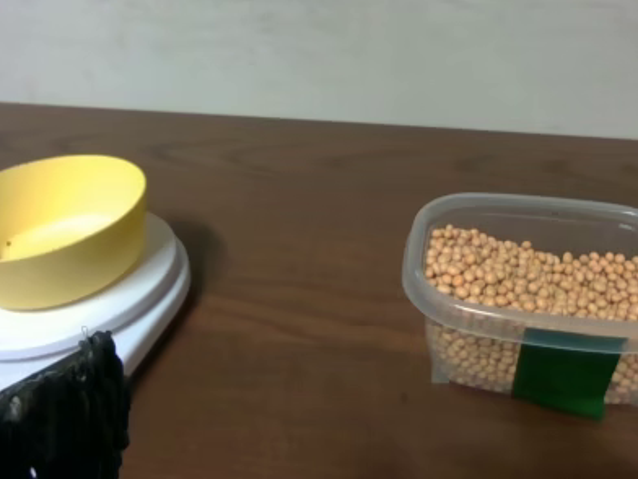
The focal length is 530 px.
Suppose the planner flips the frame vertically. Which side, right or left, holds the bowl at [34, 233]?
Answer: left
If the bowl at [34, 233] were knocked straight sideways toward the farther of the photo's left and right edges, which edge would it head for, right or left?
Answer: right
